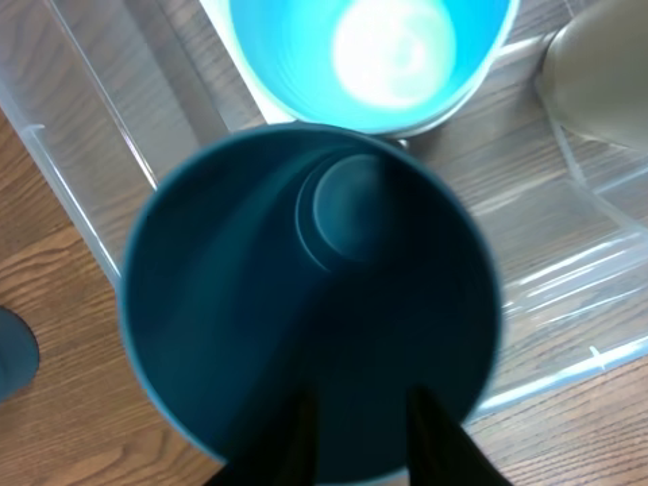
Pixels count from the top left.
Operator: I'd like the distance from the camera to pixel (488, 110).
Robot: Close to 24 centimetres.
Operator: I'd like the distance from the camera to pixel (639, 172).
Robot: Close to 23 centimetres.
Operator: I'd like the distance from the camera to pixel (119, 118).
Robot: Close to 29 centimetres.
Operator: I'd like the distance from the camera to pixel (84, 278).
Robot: Close to 32 centimetres.
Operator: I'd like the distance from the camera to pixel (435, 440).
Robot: Close to 7 centimetres.
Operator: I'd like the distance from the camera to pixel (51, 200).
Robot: Close to 31 centimetres.
